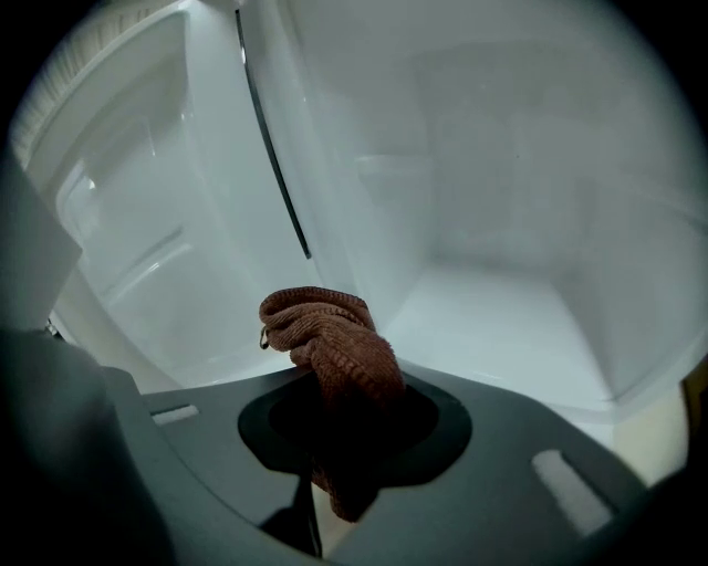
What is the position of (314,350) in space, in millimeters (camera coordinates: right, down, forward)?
(-22, 38, 82)

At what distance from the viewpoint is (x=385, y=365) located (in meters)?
0.071

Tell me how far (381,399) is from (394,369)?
0.049ft

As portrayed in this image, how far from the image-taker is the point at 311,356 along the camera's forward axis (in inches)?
3.23

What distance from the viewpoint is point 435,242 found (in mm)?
215

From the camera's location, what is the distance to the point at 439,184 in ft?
0.589

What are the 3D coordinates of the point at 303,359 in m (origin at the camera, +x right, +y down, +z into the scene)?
(-0.030, 0.046, 0.086)

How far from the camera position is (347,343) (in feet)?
0.251

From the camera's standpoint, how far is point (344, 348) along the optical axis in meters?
0.074

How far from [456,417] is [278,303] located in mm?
107

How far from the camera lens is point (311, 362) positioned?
8.1 cm

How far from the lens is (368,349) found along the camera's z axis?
0.244 ft

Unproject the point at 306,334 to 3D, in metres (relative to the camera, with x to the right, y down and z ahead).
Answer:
(-0.027, 0.031, 0.087)

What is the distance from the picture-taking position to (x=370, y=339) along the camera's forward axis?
7.8 cm
